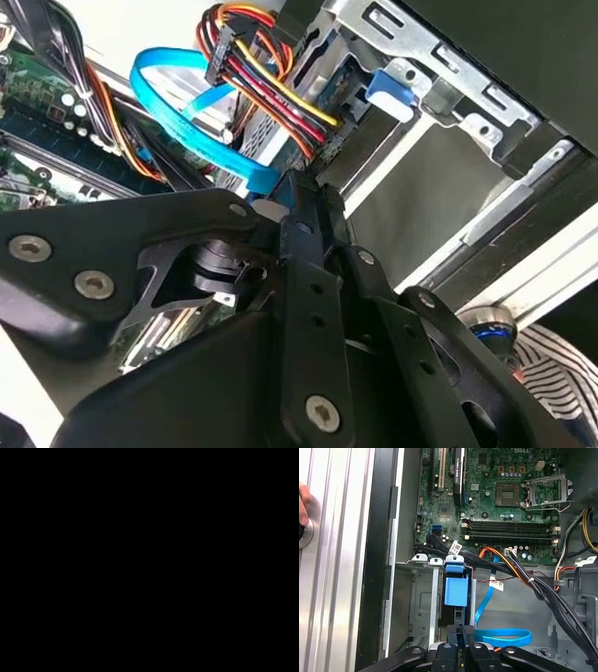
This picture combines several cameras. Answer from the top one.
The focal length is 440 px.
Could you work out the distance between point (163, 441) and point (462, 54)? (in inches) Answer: Roughly 5.0 in
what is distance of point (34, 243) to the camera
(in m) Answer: Roughly 0.070 m
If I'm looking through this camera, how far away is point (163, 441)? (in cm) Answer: Roughly 5.6 cm
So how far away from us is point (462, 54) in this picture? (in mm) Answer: Roughly 130 mm
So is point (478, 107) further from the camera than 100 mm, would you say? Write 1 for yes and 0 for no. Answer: 1
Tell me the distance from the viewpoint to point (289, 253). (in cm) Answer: Roughly 10.3 cm
